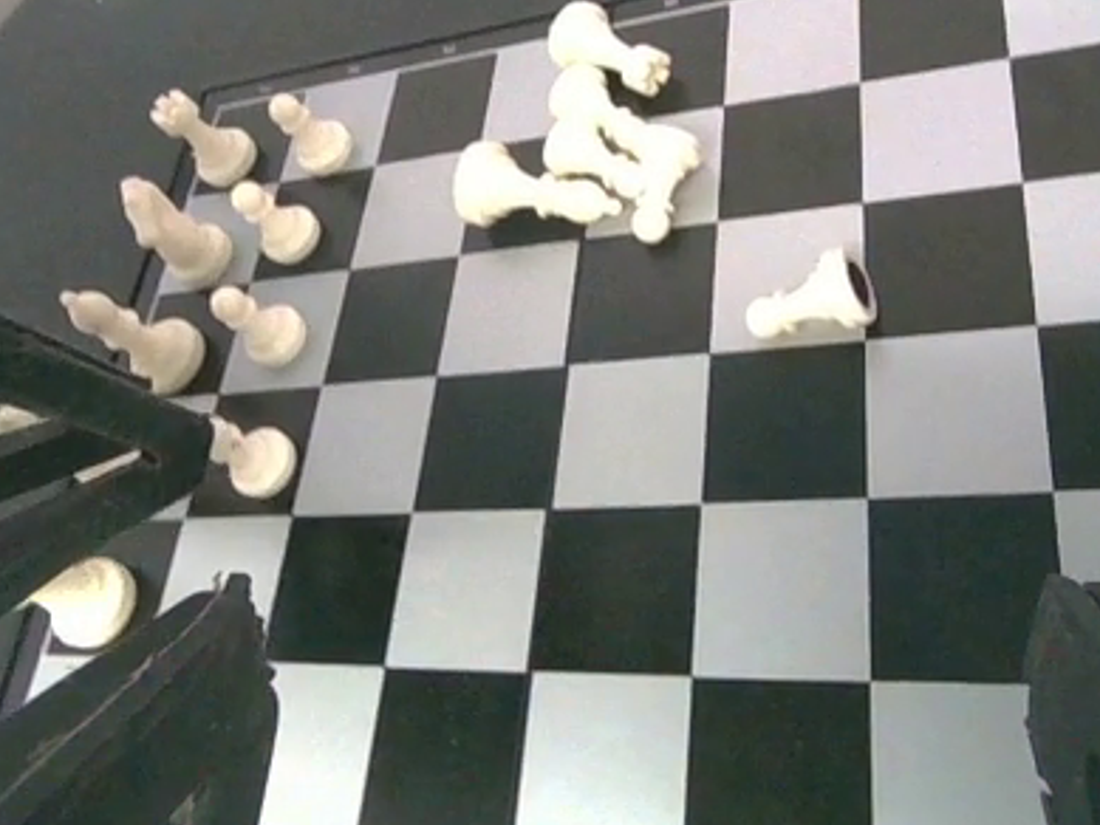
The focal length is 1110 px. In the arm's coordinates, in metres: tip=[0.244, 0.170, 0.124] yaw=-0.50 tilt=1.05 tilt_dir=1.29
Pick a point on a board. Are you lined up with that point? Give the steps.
Board: at (648, 600)
Spot straight below the gripper: (875, 789)
Offset right in the image ≈ -0.038 m
Offset up in the image ≈ 0.033 m
Image right, in the arm's axes = (cos(yaw), sin(yaw)) = (cos(-0.50), sin(-0.50)) = (0.878, -0.479)
Image up, in the arm's axes = (-sin(yaw), cos(yaw)) = (0.479, 0.878)
Move = offset right * image right + offset up * image up = -0.038 * (0.878, -0.479) + 0.033 * (0.479, 0.878) = (-0.018, 0.047) m
Target = tip + move = (0.244, 0.170) + (-0.018, 0.047) = (0.226, 0.217) m
Length of the move = sqrt((-0.018)^2 + 0.047^2) = 0.050 m
Lined up (within 0.02 m)? 0.050 >= 0.02, so no
